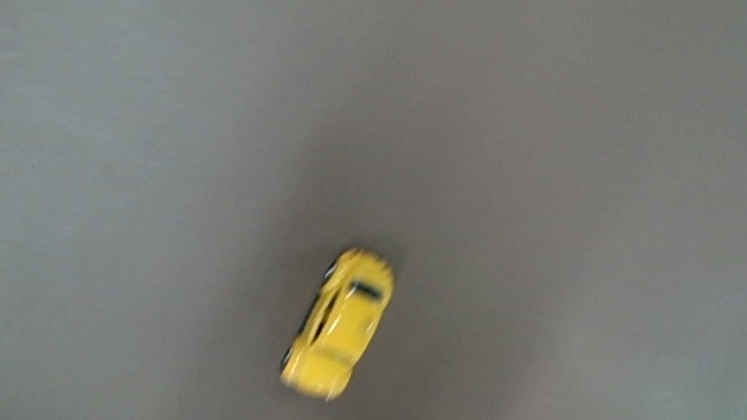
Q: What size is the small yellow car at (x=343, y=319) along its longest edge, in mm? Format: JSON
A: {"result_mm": 108}
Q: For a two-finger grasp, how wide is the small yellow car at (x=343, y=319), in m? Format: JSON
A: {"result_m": 0.045}
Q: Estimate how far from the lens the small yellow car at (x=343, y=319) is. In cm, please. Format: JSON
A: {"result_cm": 42.0}
